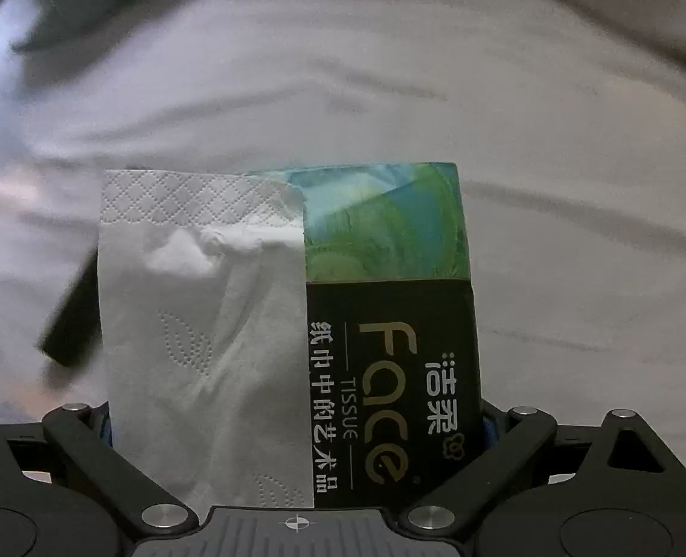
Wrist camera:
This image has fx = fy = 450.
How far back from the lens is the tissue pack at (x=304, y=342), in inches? About 3.5 inches.
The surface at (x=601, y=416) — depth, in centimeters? About 22.1 centimeters.
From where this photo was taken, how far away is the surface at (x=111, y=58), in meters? About 0.401 meters.
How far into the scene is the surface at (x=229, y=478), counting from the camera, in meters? About 0.087 meters.
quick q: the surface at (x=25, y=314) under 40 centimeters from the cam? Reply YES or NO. YES.
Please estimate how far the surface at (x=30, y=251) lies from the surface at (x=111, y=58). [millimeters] About 240 millimeters.
